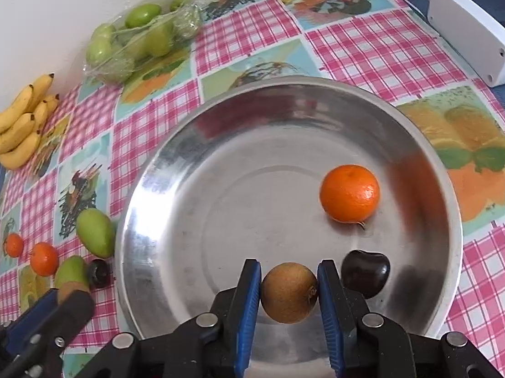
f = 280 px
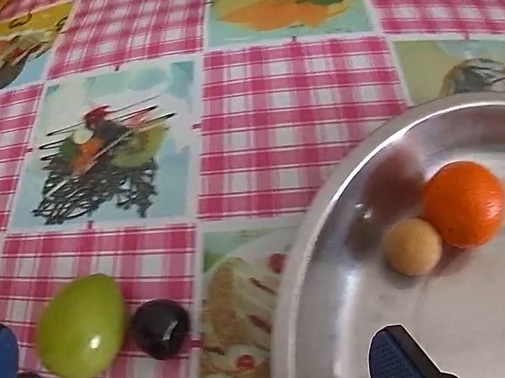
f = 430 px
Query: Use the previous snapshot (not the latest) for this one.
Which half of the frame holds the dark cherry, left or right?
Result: Right.
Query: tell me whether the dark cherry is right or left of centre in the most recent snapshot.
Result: Left.
